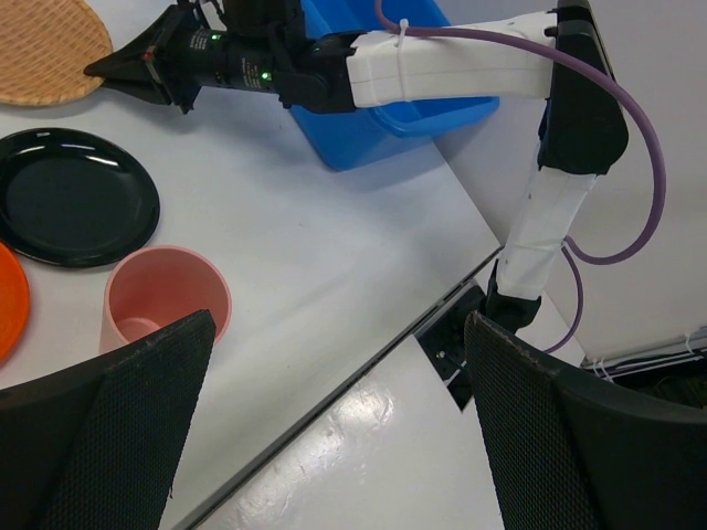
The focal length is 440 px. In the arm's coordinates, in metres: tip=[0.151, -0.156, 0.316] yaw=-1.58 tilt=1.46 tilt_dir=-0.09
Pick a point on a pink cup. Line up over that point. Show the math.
Pink cup: at (158, 286)
Where the gripper would land: (139, 441)
Gap right in the image ≈ -0.026 m (as if seen from straight overhead; perspective puts the point's pixel right of the landing spot)
Gap up in the image ≈ 0.109 m
Image right, in the arm's axes = (cos(yaw), sin(yaw)) = (cos(-1.58), sin(-1.58)) = (-0.009, -1.000)
Image up, in the arm's axes = (-sin(yaw), cos(yaw)) = (1.000, -0.009)
Move = gap right × image right + gap up × image up = -0.026 × (-0.009, -1.000) + 0.109 × (1.000, -0.009) = (0.109, 0.025) m
Goal = tip + move = (0.151, -0.156) + (0.109, 0.025) = (0.260, -0.131) m
Length of the move = √(0.109² + 0.025²) = 0.112 m
Already lined up (within 0.02 m)? 0.112 ≥ 0.02, so no
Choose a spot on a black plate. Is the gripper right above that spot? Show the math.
Black plate: at (80, 203)
Where the gripper would land: (139, 441)
Gap right in the image ≈ -0.106 m
Gap up in the image ≈ 0.203 m
Image right, in the arm's axes = (cos(yaw), sin(yaw)) = (cos(-1.58), sin(-1.58)) = (-0.009, -1.000)
Image up, in the arm's axes = (-sin(yaw), cos(yaw)) = (1.000, -0.009)
Move = gap right × image right + gap up × image up = -0.106 × (-0.009, -1.000) + 0.203 × (1.000, -0.009) = (0.204, 0.104) m
Goal = tip + move = (0.151, -0.156) + (0.204, 0.104) = (0.355, -0.052) m
Length of the move = √(0.204² + 0.104²) = 0.229 m
Lined up (within 0.02 m)? 0.229 ≥ 0.02, so no
